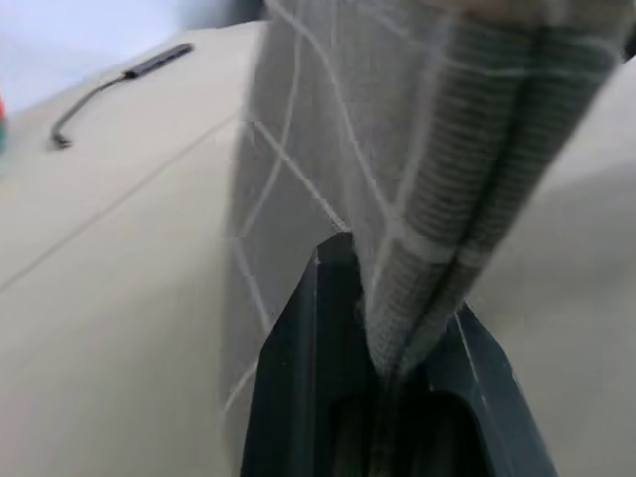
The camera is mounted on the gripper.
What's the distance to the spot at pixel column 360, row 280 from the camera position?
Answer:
Around 7 cm
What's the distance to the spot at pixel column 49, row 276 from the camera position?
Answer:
Around 26 cm
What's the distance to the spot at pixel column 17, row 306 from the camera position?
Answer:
Around 24 cm
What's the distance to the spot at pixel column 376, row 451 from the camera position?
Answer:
Around 7 cm
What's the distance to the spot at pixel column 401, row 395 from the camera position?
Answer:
Around 6 cm
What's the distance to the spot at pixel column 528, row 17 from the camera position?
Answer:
Around 5 cm
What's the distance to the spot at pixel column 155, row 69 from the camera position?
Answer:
Around 62 cm
